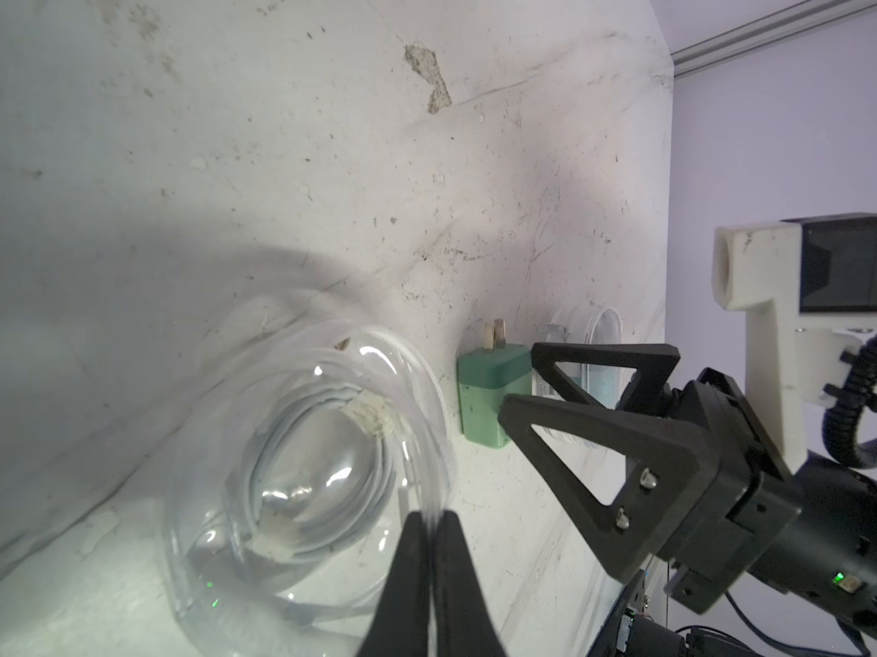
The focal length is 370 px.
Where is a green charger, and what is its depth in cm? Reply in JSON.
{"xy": [494, 370], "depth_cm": 19.1}
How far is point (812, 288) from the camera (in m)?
0.13
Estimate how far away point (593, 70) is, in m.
0.34
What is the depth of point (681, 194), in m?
0.65
